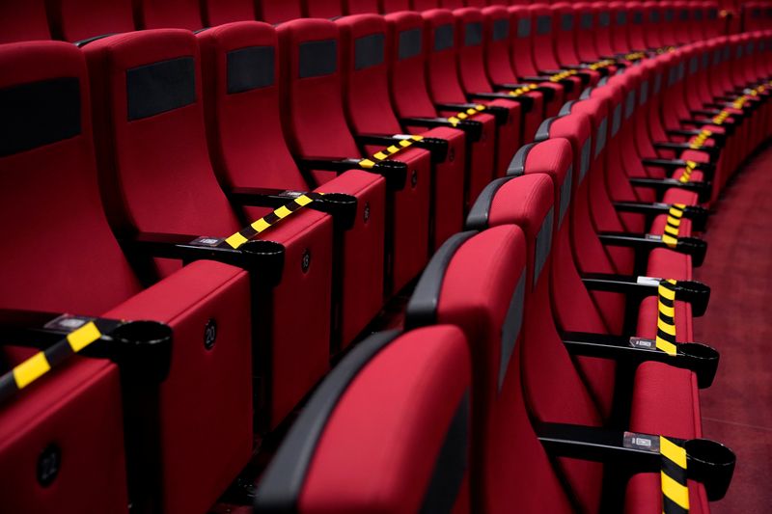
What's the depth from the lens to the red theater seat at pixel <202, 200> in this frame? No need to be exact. It's about 3.3 metres away.
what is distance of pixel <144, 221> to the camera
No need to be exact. Pixel <144, 221> sits about 3.0 metres away.
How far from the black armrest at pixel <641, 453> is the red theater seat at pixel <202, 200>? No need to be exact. They're about 1.4 metres apart.
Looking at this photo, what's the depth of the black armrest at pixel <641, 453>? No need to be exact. Looks like 2.5 metres.
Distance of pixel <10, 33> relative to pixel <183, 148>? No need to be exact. roughly 0.7 metres
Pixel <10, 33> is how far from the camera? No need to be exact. Estimated at 3.6 metres.
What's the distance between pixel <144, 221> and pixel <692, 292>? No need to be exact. The distance is about 1.4 metres.
